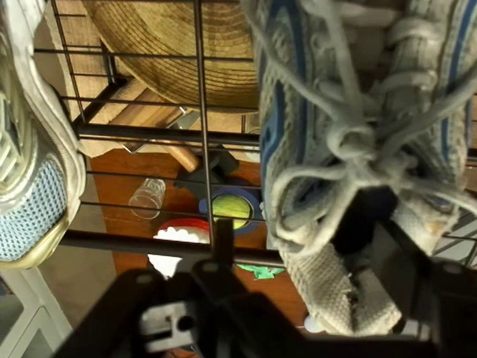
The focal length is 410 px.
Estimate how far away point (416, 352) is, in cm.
9.2
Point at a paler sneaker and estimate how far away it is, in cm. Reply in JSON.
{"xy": [352, 140], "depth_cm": 13.1}
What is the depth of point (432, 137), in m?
0.15
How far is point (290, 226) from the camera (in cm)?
16.9
